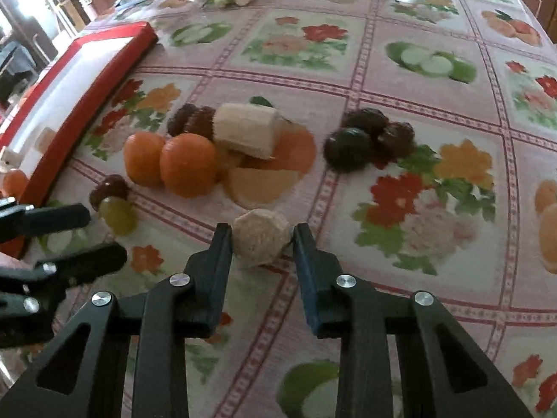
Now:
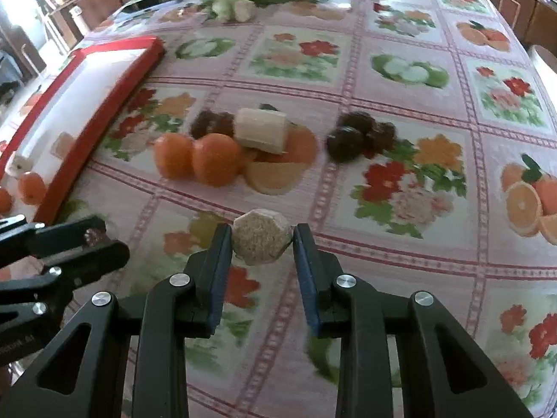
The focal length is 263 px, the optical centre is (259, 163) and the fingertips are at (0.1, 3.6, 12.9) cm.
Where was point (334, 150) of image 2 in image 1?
[335, 157]
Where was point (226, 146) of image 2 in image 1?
[200, 149]
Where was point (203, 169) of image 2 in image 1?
[171, 177]
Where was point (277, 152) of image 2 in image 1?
[264, 157]
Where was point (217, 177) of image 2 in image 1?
[188, 186]
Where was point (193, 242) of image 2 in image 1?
[161, 260]
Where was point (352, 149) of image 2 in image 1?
[357, 156]
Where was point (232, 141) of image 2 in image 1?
[208, 144]
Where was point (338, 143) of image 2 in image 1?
[340, 147]
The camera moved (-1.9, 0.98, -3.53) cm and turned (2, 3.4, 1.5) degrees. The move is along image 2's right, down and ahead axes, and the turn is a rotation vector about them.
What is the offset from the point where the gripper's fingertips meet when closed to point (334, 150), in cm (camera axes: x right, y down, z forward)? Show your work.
Same point in image 1: (335, 157)
Lens distortion: small
With the camera's turn undone = (335, 157) rotated by (-2, -3.4, -1.5) degrees = (318, 164)
Parallax in x = 318 − 334 = -16 px
Pixels from centre = 318 − 259 = 59 px
Depth = (focal length × move right − pixels from centre × move ahead) / parallax = (263 × (-1.9) − 59 × (-3.53)) / (-16) = (-499.7 − (-208.27)) / (-16) = -291.43 / (-16) = 18.2 cm
Right of the camera ≈ 5.4 cm
Down from the camera ≈ -0.9 cm
Offset = (right, down, depth) − fingertips = (5.4, -0.9, 18.2) − (0.1, 3.6, 12.9) = (5.3, -4.5, 5.3) cm
If I closed now, would that point be between the fingertips? no
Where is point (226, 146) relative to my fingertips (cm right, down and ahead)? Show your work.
Same point in image 1: (200, 149)
Lens distortion: small
With the camera's turn undone = (200, 149) rotated by (-2, -3.4, -1.5) degrees = (183, 160)
Parallax in x = 183 − 226 = -43 px
Pixels from centre = 183 − 259 = -76 px
Depth = (focal length × move right − pixels from centre × move ahead) / parallax = (263 × (-1.9) − (-76) × (-3.53)) / (-43) = (-499.7 − 268.28) / (-43) = -767.98 / (-43) = 17.9 cm
Right of the camera = (x − centre x) × depth / focal length = (226 − 259) × 17.9 / 263 = -2.2 cm
Down from the camera = (y − centre y) × depth / focal length = (146 − 163) × 17.9 / 263 = -1.2 cm
Offset = (right, down, depth) − fingertips = (-2.2, -1.2, 17.9) − (0.1, 3.6, 12.9) = (-2.3, -4.8, 5.0) cm
If I closed now, would that point be between the fingertips? no
